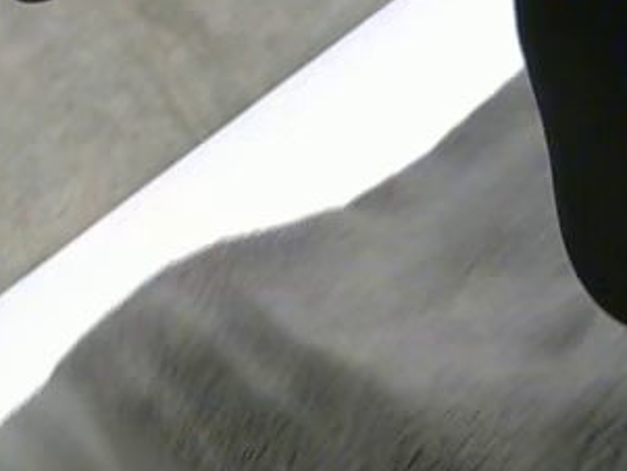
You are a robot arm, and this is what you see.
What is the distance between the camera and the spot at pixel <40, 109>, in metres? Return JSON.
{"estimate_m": 0.605}
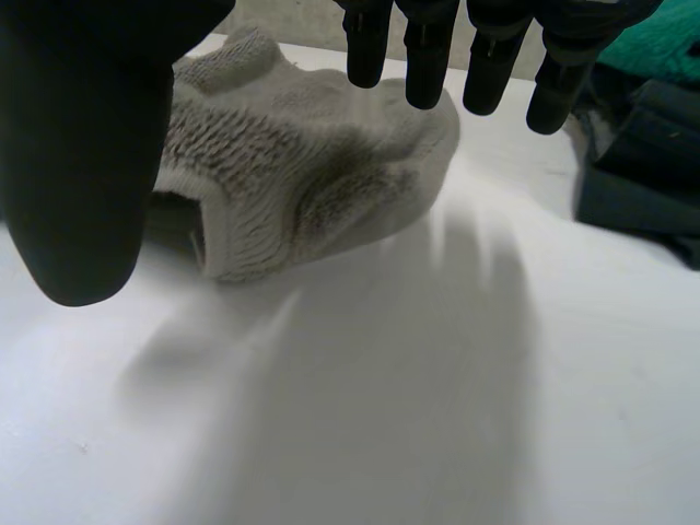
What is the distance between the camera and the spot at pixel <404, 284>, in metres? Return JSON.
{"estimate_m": 0.173}
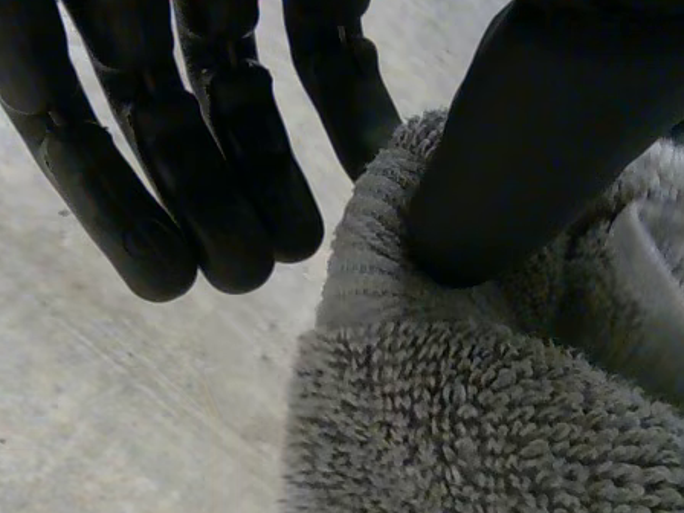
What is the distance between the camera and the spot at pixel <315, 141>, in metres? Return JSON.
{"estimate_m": 0.779}
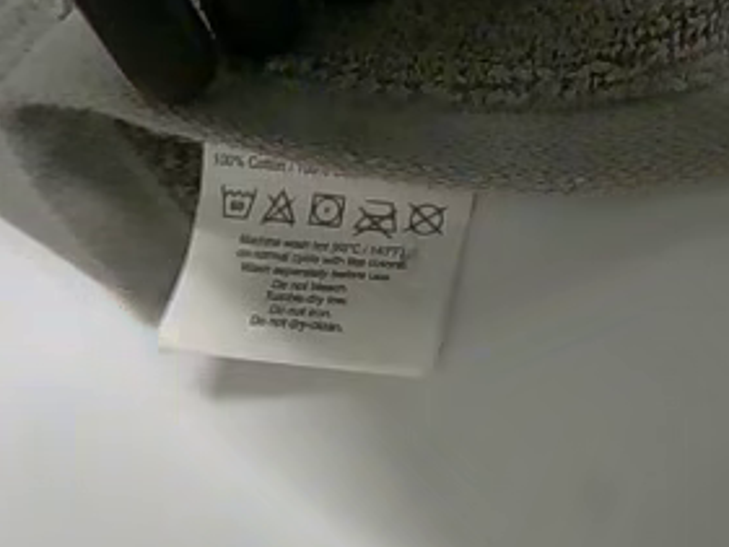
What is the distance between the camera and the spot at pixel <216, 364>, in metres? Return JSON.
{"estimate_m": 0.178}
